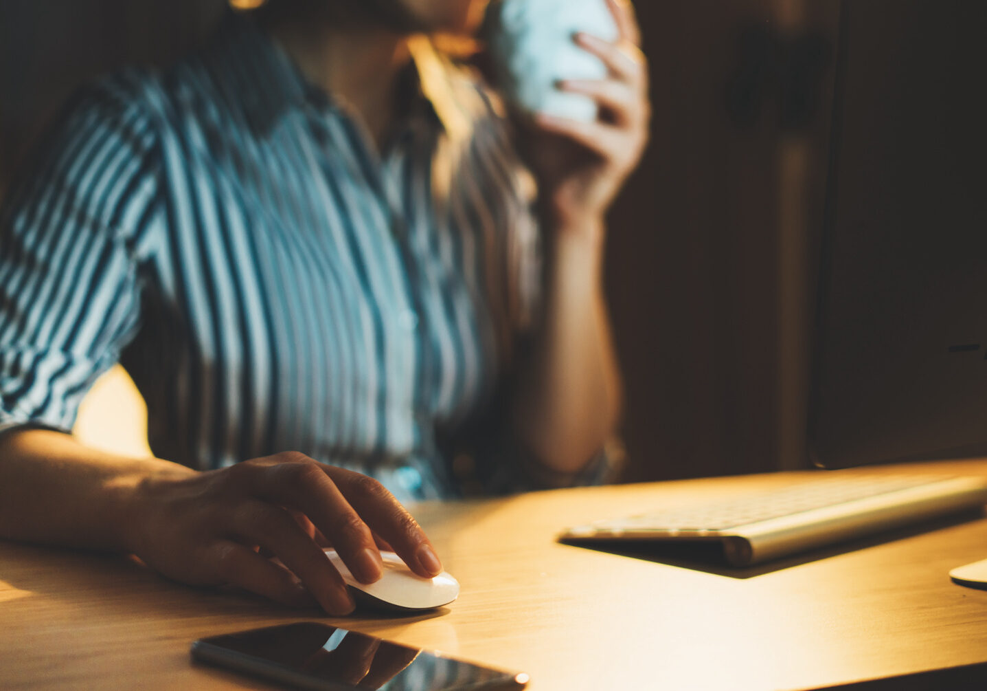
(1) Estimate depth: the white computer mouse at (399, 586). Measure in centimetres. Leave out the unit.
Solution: 75.6
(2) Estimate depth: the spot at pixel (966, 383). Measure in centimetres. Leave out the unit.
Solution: 84.6
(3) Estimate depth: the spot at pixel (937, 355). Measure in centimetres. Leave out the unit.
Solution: 83.2
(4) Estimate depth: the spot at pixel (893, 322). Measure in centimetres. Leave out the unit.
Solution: 81.7
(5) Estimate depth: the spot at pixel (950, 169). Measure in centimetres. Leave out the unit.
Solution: 82.3
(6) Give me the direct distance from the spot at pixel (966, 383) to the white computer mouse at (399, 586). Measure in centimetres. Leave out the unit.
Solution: 38.9
